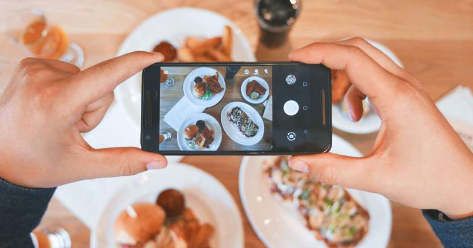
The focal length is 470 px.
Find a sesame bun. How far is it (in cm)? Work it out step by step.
Location: (138, 223)
Edge pixels: (115, 236), (163, 210)
Apparent size = √((163 − 115)² + (236 − 210)²) = 55 px
Actual size ≈ 9.5 cm
Depth = focal length × actual size ÷ apparent size = 470 × 9.5 ÷ 55 = 81.2 cm
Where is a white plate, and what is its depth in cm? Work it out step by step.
Location: (176, 36)
Edge pixels: (115, 90), (223, 16)
Apparent size = √((223 − 115)² + (90 − 16)²) = 131 px
Actual size ≈ 23.9 cm
Depth = focal length × actual size ÷ apparent size = 470 × 23.9 ÷ 131 = 85.7 cm
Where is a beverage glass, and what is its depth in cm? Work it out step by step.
Location: (42, 37)
Edge pixels: (9, 18), (83, 61)
Apparent size = √((83 − 9)² + (61 − 18)²) = 86 px
Actual size ≈ 15.5 cm
Depth = focal length × actual size ÷ apparent size = 470 × 15.5 ÷ 86 = 84.7 cm
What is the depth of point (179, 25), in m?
0.864
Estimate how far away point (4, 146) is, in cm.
63.2
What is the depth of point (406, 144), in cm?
61.5
